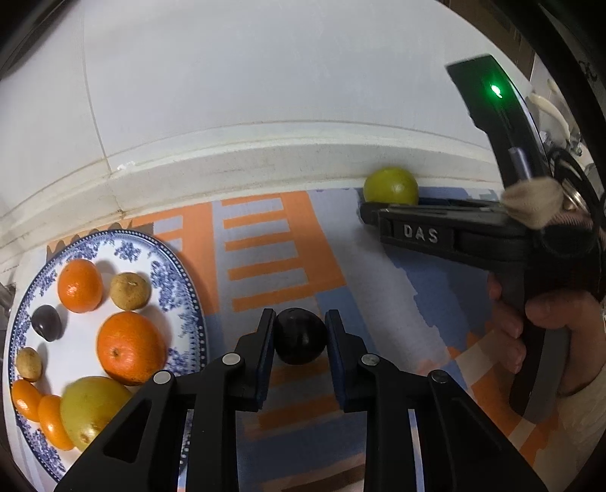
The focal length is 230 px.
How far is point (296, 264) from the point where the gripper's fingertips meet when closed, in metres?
0.045

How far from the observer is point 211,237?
0.172 metres

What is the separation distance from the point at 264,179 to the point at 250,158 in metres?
0.027

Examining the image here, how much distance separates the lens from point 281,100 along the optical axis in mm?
177

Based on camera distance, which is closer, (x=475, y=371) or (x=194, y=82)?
(x=475, y=371)

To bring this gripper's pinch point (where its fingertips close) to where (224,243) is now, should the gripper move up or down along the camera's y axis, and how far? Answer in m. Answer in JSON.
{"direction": "up", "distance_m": 0.045}

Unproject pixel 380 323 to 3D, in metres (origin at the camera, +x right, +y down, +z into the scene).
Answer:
(0.052, 0.043, 0.140)

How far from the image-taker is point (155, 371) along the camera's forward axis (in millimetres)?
92

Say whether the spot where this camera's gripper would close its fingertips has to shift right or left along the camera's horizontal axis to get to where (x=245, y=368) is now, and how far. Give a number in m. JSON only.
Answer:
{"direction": "left", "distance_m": 0.019}

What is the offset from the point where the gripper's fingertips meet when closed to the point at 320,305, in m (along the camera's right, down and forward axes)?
(0.013, -0.004, 0.015)

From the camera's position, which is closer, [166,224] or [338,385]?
[338,385]

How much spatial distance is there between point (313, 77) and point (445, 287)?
0.214m

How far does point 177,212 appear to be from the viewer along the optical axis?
0.605 feet

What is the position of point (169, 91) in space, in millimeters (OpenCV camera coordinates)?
(-110, -139, 135)

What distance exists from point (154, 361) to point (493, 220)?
165mm

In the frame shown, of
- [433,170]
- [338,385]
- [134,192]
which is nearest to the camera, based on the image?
[338,385]

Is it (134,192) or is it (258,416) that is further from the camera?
(134,192)

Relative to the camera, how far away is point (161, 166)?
17.4 cm

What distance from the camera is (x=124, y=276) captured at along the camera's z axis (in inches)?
4.61

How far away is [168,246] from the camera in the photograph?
16.3cm

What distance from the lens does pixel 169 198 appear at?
199 millimetres

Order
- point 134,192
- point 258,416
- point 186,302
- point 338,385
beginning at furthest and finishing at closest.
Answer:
1. point 134,192
2. point 186,302
3. point 258,416
4. point 338,385

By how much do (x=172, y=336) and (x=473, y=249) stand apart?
0.506 ft

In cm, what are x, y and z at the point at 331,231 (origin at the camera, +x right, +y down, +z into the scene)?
(2.6, -2.1, 18.8)

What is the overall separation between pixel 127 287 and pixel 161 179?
11.7 centimetres

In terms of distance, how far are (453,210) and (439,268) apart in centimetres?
9.5

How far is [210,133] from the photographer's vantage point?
0.590 feet
